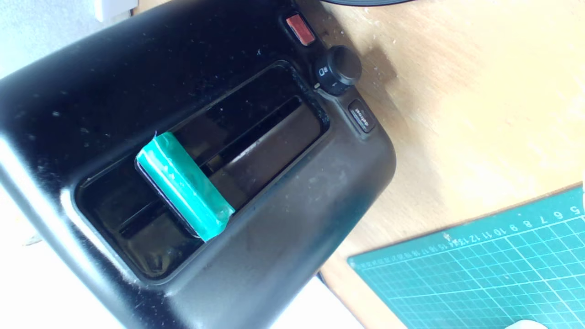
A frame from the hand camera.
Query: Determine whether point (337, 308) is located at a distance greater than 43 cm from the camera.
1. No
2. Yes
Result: 2.
